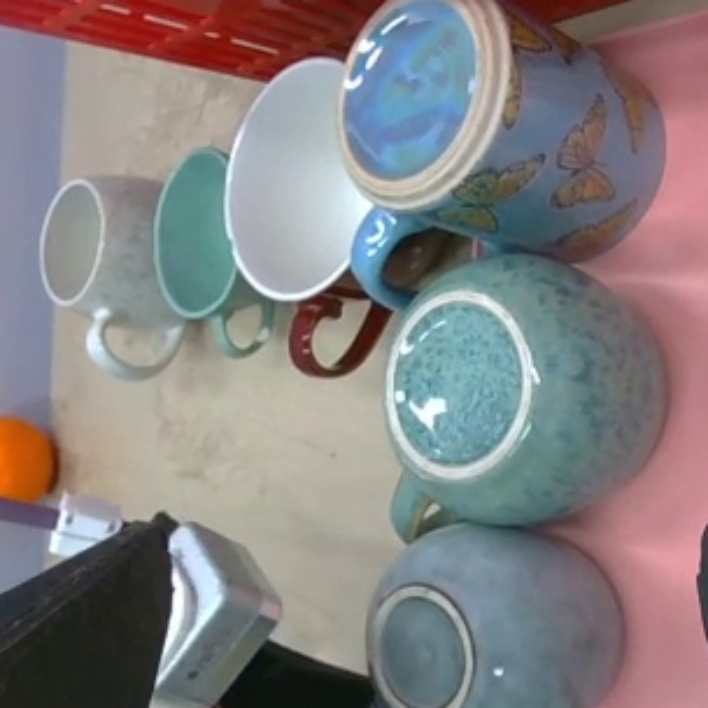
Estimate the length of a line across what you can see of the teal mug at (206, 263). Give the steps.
Physical size ≈ 11.6 cm
Endpoints: (177, 170), (236, 357)
Size in pixels = √((236 − 177)² + (357 − 170)²) = 196 px
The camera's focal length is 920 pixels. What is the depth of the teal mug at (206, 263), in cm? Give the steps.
Distance = focal length × physical size ÷ size in pixels = 920 × 11.6 ÷ 196 = 54.4 cm
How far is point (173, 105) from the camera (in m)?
0.636
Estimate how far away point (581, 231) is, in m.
0.369
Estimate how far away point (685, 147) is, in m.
0.375
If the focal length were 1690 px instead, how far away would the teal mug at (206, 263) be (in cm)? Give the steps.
Distance = focal length × physical size ÷ size in pixels = 1690 × 11.6 ÷ 196 = 100.0 cm
